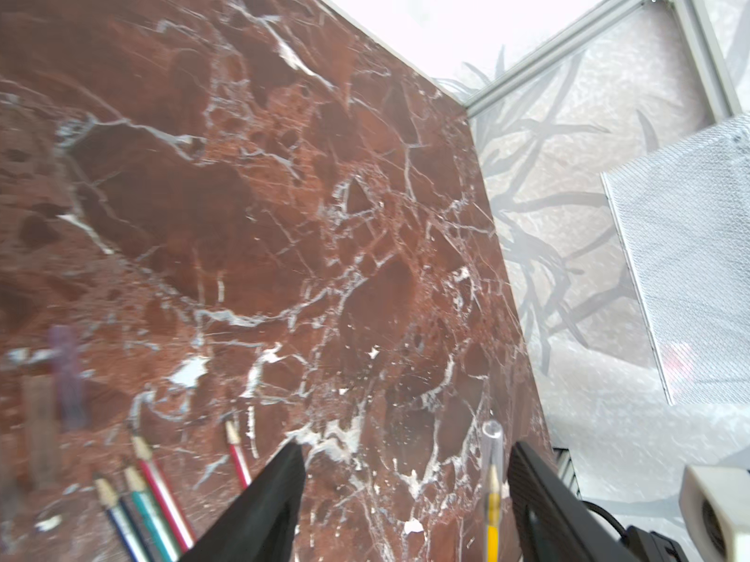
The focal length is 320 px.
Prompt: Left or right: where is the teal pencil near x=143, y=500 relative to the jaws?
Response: left

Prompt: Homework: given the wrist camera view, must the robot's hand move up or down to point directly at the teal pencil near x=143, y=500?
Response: down

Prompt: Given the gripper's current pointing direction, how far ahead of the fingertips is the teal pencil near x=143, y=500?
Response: 35 mm

